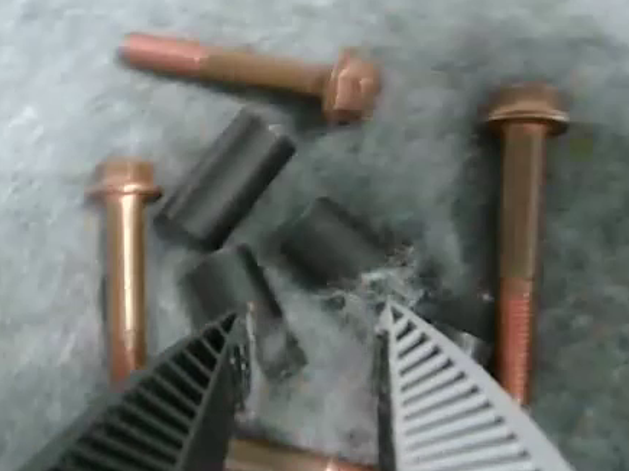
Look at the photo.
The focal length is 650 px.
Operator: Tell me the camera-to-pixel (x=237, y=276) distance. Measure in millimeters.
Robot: 158mm
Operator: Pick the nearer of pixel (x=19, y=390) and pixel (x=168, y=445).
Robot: pixel (x=168, y=445)
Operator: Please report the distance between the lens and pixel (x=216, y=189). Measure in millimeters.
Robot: 161mm
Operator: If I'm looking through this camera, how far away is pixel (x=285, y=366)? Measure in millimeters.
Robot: 161mm
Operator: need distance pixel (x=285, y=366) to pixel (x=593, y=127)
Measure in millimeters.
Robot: 94mm
